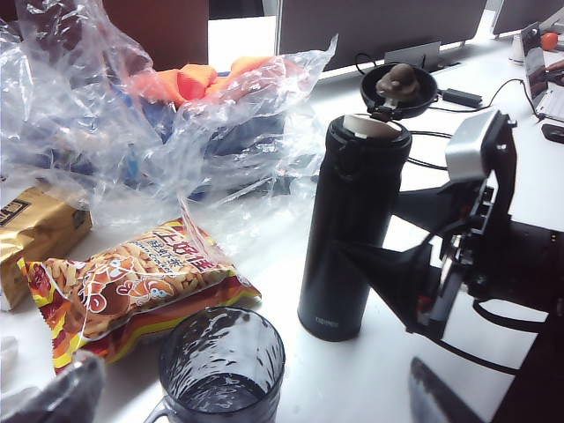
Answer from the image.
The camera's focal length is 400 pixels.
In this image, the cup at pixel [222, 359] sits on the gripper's left.
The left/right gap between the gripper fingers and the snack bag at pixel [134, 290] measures 117 mm to the left.
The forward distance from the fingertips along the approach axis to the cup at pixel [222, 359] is 146 mm.
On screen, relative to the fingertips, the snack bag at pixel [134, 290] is higher.
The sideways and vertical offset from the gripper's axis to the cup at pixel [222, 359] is 43 mm to the left and 164 mm down.
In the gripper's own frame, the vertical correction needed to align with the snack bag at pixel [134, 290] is 132 mm down.
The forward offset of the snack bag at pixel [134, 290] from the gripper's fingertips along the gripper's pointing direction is 186 mm.
